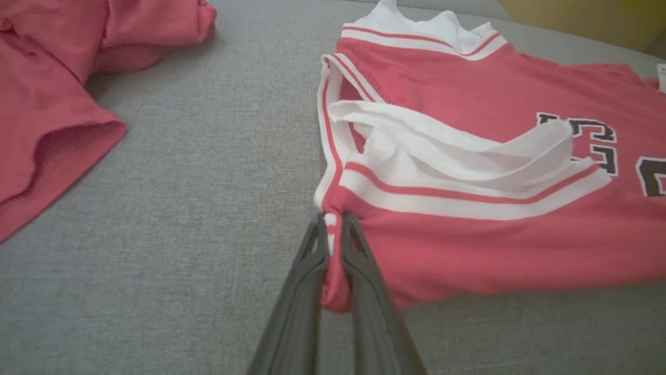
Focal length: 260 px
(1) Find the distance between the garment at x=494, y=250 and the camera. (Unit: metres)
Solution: The camera is 0.122 metres from the garment at x=494, y=250.
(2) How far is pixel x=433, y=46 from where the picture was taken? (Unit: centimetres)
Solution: It's 21.1 centimetres away.
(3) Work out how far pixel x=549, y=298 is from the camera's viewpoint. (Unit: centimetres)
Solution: 13.4 centimetres from the camera.
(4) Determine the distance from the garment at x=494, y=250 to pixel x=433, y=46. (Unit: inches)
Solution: About 7.0 inches.
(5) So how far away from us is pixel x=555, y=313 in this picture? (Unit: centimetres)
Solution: 13.1 centimetres.
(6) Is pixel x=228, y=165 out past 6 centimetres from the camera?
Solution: Yes.
